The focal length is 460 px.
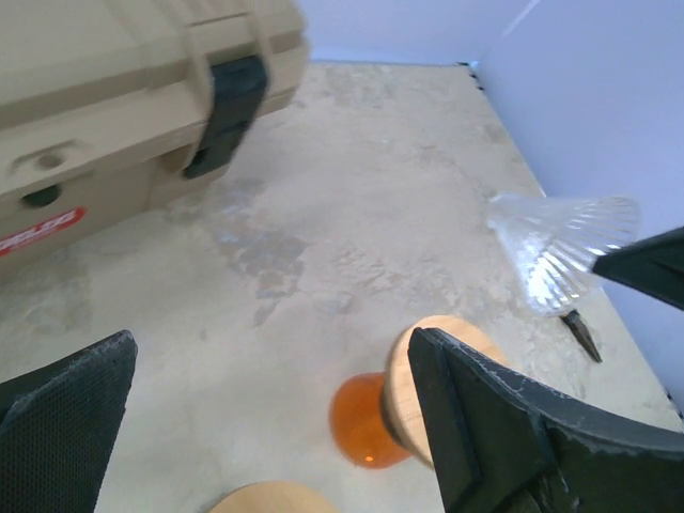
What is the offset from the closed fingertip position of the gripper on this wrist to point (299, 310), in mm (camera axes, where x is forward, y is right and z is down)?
(329, -25, 31)

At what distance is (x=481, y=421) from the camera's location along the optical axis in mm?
98

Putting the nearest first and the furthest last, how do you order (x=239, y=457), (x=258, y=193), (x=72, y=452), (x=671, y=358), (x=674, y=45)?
(x=72, y=452) → (x=239, y=457) → (x=258, y=193) → (x=674, y=45) → (x=671, y=358)

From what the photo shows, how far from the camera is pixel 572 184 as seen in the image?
0.824m

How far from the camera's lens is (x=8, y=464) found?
0.245ft

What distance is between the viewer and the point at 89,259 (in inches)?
15.47

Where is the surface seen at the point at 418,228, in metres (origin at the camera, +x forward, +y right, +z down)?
(0.618, 0.099, -0.037)

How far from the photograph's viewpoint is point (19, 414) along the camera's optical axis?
7.8cm

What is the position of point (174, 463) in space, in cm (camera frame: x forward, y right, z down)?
(35.9, -13.6, 16.7)

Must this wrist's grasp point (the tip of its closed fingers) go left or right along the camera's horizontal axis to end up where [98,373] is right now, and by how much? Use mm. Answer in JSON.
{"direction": "left", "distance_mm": 42}

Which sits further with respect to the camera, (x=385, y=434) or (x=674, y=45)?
(x=674, y=45)

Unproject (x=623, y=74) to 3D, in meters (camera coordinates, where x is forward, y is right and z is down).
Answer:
(0.735, 0.429, -0.279)

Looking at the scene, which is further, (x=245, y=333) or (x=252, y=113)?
(x=245, y=333)

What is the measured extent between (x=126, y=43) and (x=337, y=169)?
0.363 m

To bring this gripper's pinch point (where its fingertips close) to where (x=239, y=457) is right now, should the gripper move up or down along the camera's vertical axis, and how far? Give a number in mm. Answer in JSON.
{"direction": "down", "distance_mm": 147}

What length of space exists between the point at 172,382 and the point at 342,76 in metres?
0.502

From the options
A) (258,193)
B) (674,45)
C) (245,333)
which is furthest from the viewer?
(674,45)

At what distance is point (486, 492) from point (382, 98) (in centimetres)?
67.5

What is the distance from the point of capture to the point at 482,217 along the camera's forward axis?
0.693m

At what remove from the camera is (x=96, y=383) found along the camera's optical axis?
11.0cm

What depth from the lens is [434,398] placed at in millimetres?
128

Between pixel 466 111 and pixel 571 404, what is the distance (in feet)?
2.560

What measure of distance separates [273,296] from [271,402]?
106mm

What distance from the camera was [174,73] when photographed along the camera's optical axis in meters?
0.276

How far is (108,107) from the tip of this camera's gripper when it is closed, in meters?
0.194

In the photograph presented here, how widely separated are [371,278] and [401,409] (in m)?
0.237

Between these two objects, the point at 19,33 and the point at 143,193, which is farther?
the point at 143,193
